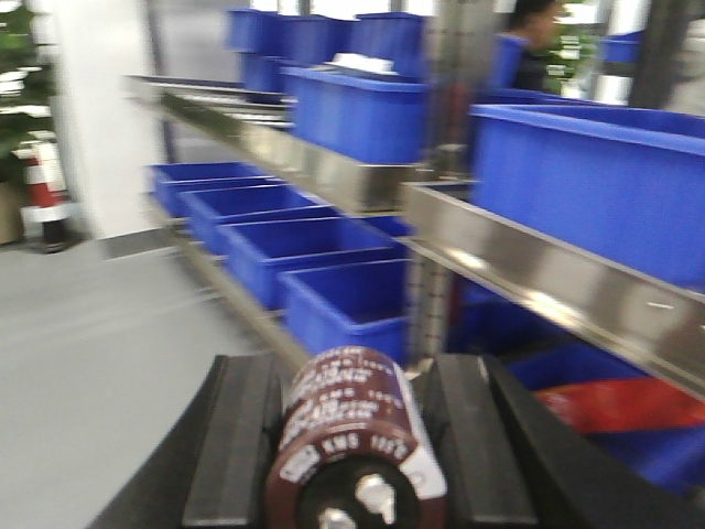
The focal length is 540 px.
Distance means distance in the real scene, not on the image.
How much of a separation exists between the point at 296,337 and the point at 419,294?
0.39 metres

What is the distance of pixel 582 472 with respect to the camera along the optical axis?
7.5 cm

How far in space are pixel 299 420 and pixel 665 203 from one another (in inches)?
24.96

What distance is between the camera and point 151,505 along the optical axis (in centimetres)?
7.2

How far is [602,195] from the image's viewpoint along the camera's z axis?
0.68 meters

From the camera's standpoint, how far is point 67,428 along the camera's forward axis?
1182 millimetres

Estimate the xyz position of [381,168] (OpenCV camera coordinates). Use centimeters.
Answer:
(6.4, -16.4, 114.4)

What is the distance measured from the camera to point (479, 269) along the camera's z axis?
2.798 feet

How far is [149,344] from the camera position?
144.5 centimetres

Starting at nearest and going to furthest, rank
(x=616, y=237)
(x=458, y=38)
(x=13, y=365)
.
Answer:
(x=616, y=237)
(x=458, y=38)
(x=13, y=365)

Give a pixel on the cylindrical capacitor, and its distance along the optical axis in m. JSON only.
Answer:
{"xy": [353, 424], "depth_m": 0.089}

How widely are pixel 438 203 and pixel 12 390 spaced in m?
0.91

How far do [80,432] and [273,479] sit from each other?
1.29m

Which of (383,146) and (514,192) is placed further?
(383,146)

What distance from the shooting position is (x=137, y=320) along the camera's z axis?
1.56 metres

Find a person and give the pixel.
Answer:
(533, 21)

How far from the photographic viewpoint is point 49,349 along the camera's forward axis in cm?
124.1

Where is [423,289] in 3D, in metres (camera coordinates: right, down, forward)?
(0.143, 0.086, 1.073)

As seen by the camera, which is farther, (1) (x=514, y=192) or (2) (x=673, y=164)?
(1) (x=514, y=192)
